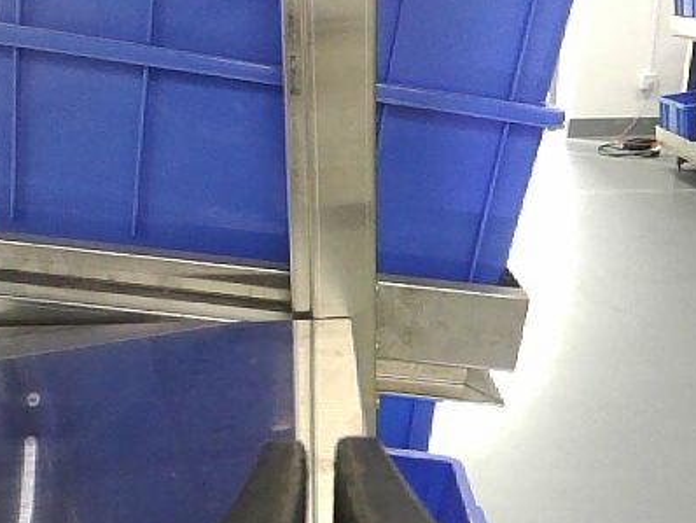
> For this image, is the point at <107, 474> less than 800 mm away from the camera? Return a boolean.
true
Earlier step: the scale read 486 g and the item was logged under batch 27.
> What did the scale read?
The scale read 486 g.
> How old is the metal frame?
Can't tell from the photo
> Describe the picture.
A gripper points toward a metal frame holding big blue plastic bins, with a grey floor and white wall to the right.
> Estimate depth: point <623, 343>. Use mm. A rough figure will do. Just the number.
2448
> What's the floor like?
Smooth, grey and shiny
